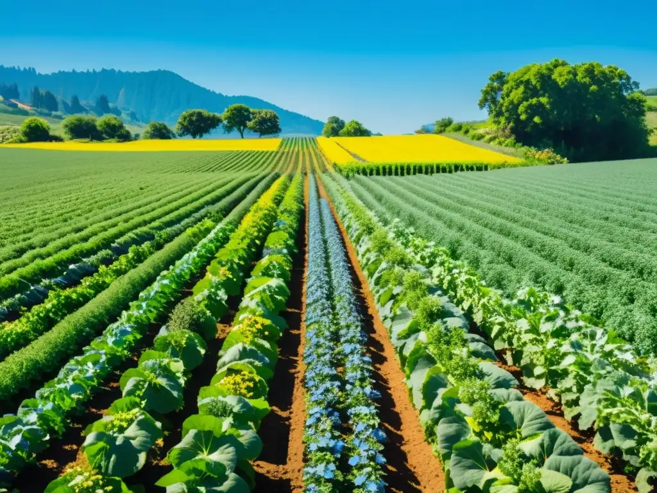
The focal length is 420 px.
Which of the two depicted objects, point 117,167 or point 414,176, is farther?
point 117,167

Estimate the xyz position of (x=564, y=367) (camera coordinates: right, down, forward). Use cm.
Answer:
(380, 195, 682)

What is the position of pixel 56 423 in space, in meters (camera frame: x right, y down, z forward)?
(-4.36, 2.83, 6.80)

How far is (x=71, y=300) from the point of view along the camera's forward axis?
11977 millimetres

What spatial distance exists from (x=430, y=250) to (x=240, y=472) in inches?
385

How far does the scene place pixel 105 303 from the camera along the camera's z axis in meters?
11.6

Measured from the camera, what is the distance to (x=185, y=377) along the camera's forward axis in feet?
26.4

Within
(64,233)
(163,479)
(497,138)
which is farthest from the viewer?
(497,138)

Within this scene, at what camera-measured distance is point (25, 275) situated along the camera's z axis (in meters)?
13.6

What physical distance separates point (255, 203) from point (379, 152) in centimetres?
3894

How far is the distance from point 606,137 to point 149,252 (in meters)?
70.7

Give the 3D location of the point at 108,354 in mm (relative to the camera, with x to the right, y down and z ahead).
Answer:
(-4437, 2163, 8539)

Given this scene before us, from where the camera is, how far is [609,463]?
6125 millimetres

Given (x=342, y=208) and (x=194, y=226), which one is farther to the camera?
(x=342, y=208)

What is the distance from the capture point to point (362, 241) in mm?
17156

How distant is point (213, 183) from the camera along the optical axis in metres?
39.2

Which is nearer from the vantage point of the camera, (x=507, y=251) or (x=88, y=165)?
(x=507, y=251)

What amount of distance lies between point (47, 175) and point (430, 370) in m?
50.9

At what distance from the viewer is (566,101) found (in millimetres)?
61312

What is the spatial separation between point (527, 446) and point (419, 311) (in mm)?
3820

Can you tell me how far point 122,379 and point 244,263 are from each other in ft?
24.9

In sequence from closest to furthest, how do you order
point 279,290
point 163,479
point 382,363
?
point 163,479
point 382,363
point 279,290

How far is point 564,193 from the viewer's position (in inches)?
947
